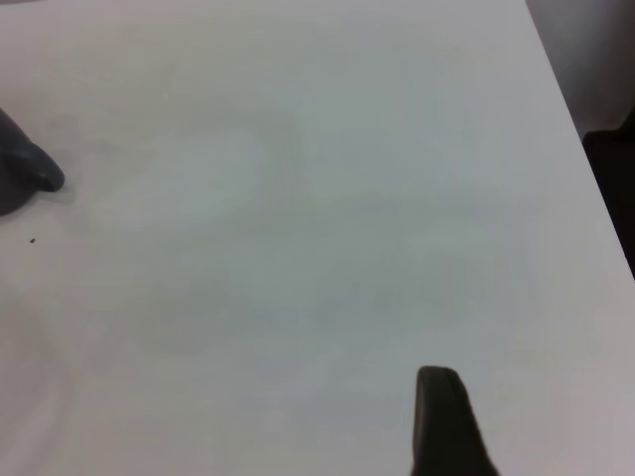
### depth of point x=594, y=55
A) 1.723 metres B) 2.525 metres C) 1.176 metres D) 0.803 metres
C)

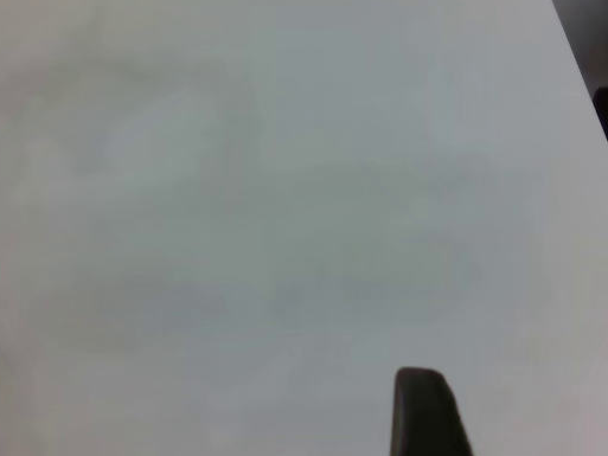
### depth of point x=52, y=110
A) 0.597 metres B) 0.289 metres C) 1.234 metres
A)

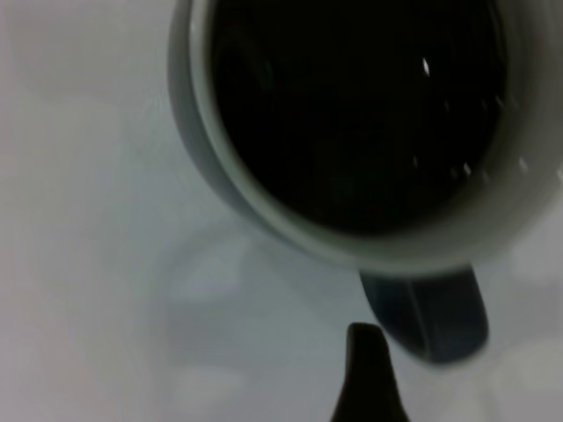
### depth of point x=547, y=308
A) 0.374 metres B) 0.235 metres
B)

